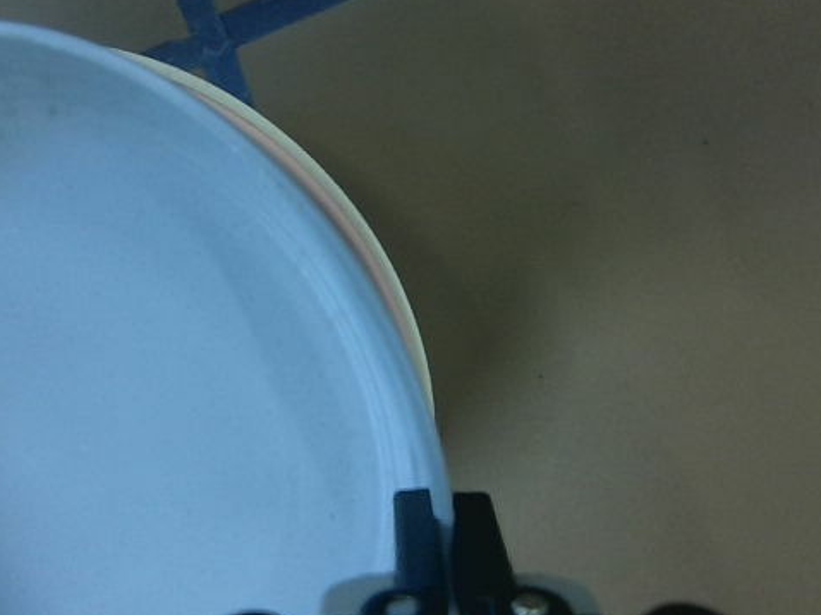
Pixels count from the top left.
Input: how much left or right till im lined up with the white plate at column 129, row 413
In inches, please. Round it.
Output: 3 in to the left
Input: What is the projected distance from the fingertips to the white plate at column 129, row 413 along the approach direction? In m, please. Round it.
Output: 0.04 m
